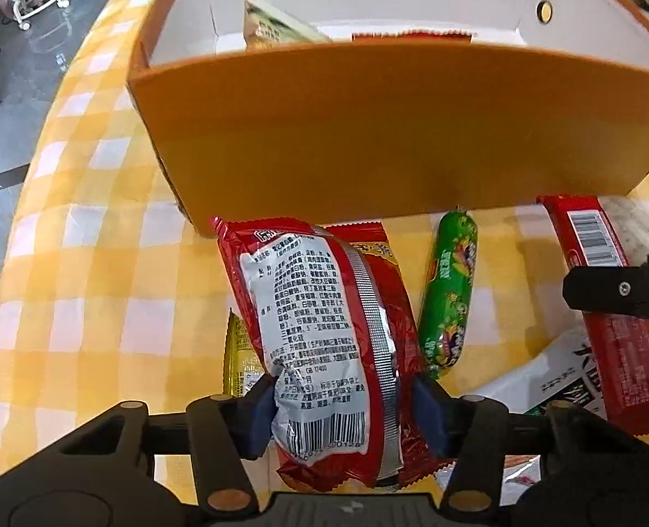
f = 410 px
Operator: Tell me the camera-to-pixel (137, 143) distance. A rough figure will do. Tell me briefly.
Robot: Close to 26 cm.
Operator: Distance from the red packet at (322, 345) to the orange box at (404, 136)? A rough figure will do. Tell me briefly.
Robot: I'd say 10 cm.
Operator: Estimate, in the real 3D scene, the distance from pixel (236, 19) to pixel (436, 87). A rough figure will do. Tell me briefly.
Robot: Best guess: 24 cm.
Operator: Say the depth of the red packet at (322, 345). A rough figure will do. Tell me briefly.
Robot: 13 cm.
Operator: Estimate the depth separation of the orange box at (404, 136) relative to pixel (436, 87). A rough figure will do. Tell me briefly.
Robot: Roughly 2 cm.
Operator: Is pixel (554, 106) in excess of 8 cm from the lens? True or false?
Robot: True.
